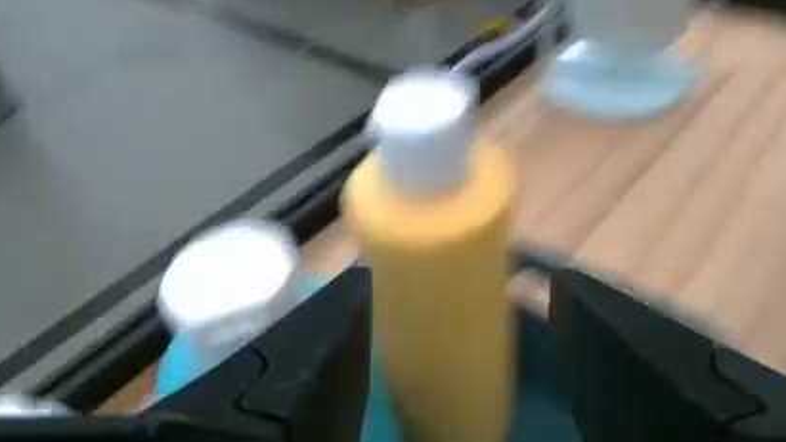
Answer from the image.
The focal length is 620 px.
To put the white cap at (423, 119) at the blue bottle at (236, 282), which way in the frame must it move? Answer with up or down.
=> Down
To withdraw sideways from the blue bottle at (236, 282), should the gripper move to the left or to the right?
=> Right
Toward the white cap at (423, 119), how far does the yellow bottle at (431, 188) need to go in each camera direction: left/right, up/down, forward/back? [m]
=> Left 0.002 m, up 0.017 m and back 0.009 m
